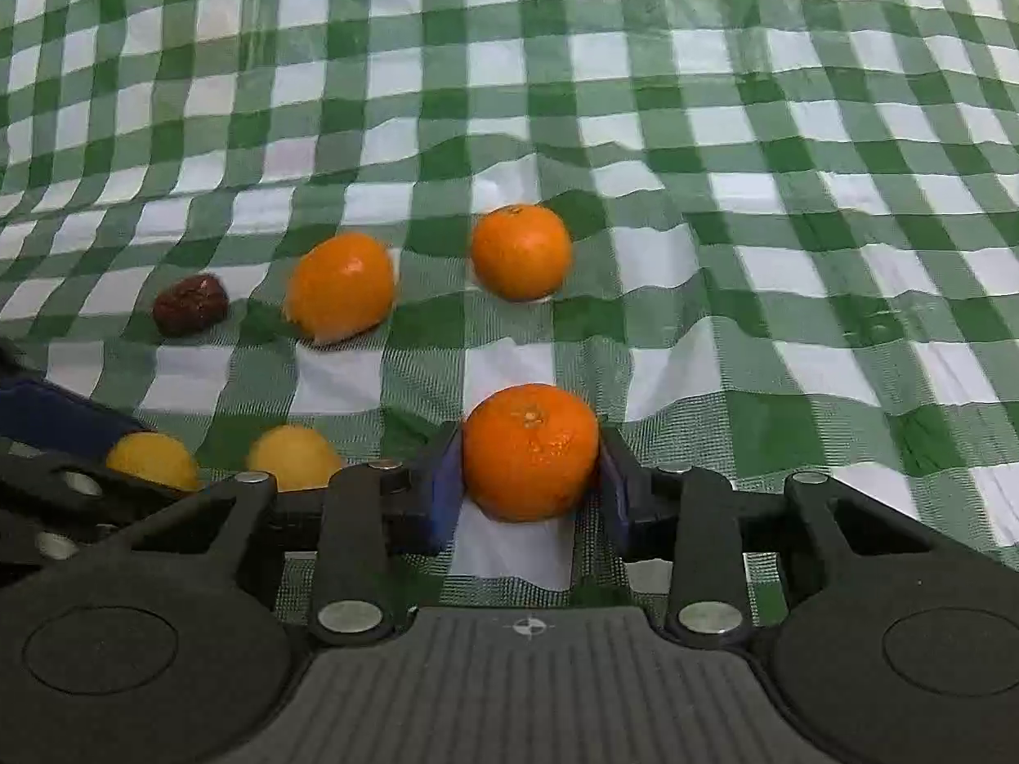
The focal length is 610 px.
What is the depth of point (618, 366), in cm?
18.8
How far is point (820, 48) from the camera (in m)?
0.32
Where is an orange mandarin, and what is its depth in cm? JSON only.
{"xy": [529, 453], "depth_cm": 12.8}
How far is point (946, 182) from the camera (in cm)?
26.4
